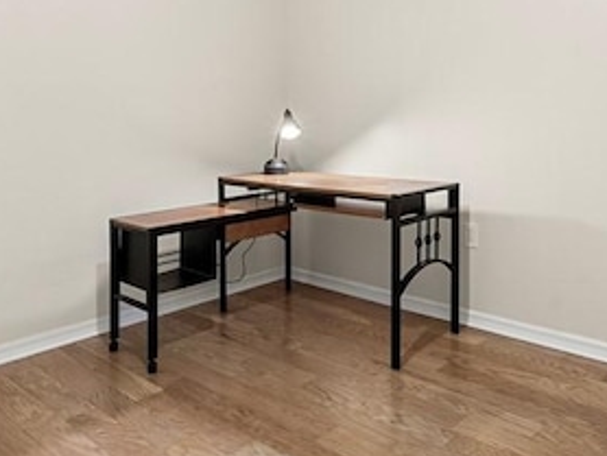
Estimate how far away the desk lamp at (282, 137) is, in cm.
315.6
